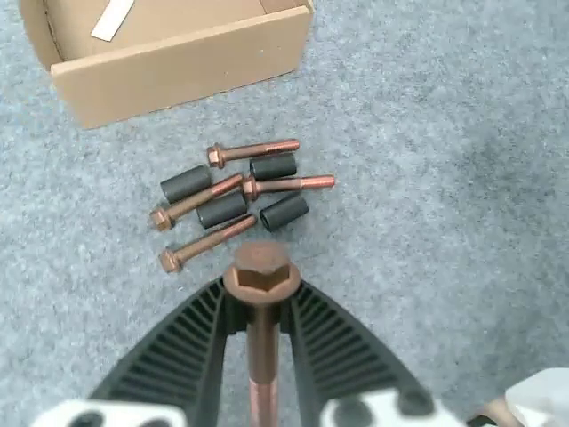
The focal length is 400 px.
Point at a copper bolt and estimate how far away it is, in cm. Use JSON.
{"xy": [163, 217], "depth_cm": 28.2}
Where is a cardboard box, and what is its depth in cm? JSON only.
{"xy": [176, 51], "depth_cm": 27.9}
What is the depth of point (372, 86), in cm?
36.5
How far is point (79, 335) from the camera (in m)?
0.264
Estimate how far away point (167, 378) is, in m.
0.086
